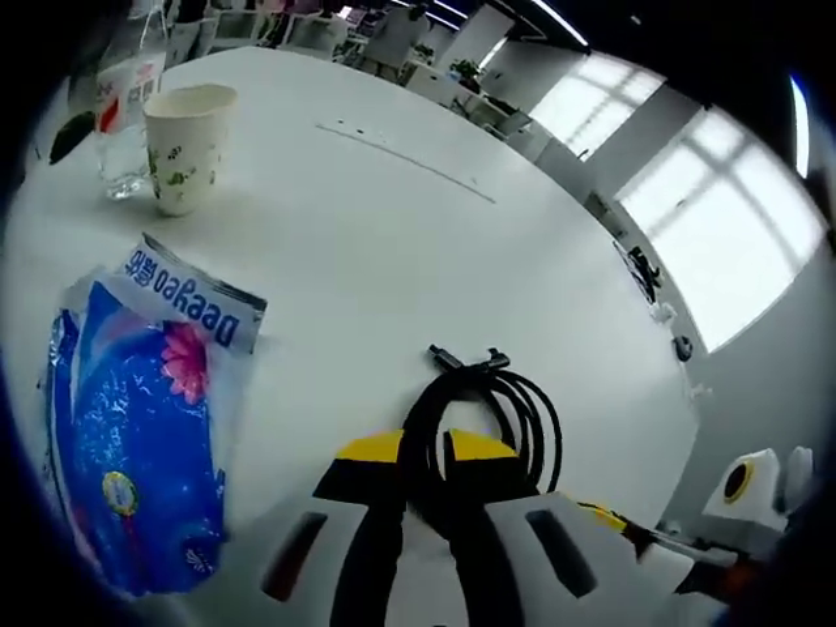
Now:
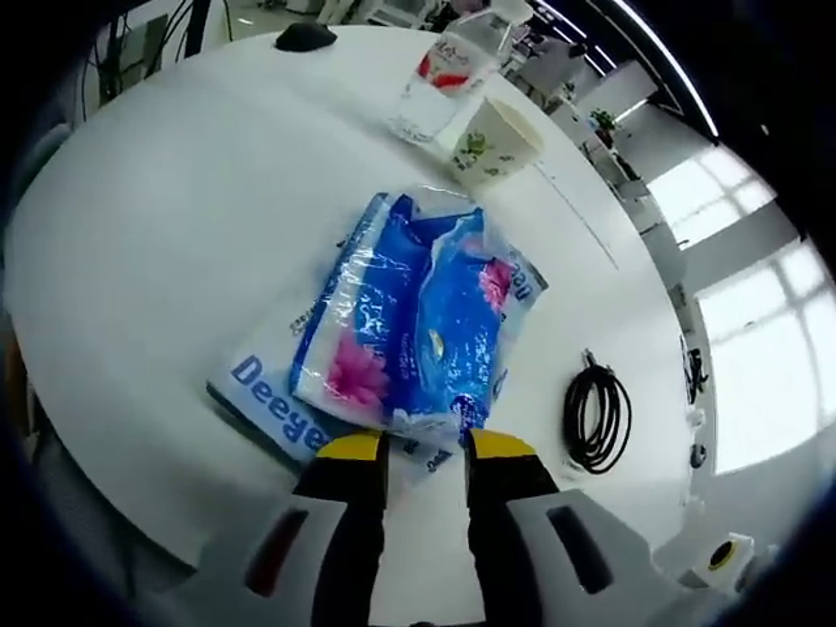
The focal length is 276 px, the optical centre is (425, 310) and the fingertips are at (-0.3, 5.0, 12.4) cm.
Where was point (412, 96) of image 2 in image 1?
[106, 150]
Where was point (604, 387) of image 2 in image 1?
[489, 390]
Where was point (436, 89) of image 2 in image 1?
[107, 133]
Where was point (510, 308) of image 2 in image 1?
[218, 366]
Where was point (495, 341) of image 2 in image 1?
[208, 435]
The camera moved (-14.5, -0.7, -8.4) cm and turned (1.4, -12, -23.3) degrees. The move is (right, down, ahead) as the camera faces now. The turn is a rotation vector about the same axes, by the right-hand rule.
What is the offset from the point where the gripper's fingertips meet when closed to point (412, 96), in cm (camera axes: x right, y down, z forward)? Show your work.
Same point in image 1: (106, 150)
Lens distortion: too large to triangulate
Depth ≈ 18.5 cm
Right of the camera ≈ -1.2 cm
Down from the camera ≈ -18.5 cm
From the fingertips = (right, down, depth) - fingertips = (-1.2, -18.5, 18.5) - (-0.3, 5.0, 12.4) = (-0.9, -23.5, 6.1) cm
Between the fingers? no
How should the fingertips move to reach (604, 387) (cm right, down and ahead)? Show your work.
Same point in image 1: (489, 390)
Lens distortion: too large to triangulate
Depth ≈ 25.1 cm
Right of the camera ≈ 19.8 cm
Down from the camera ≈ 8.5 cm
From the fingertips = (right, down, depth) - fingertips = (19.8, 8.5, 25.1) - (-0.3, 5.0, 12.4) = (20.1, 3.5, 12.7) cm
Between the fingers? no
